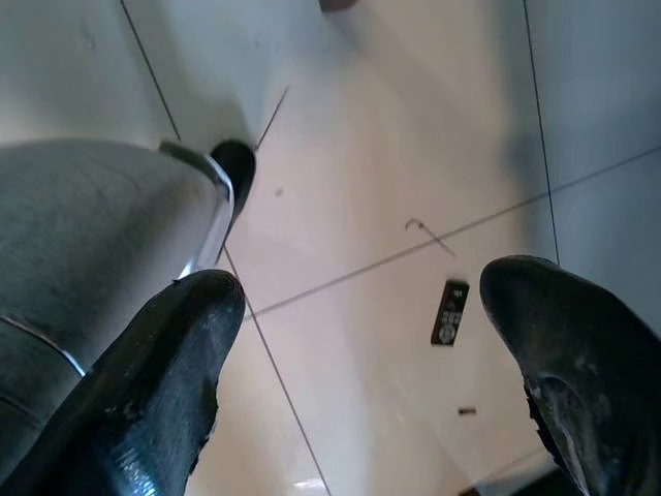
What distance separates the surface at (306, 39) from the camera, in inches?
23.1 inches.

How far would I have to move to get from the surface at (269, 32) to the surface at (180, 353) in a straight line, in inches?
23.3 inches.

Distance of the surface at (317, 142) from the lens, in inches?
24.5 inches.

The surface at (180, 353): less than 5 inches from camera?
Yes.

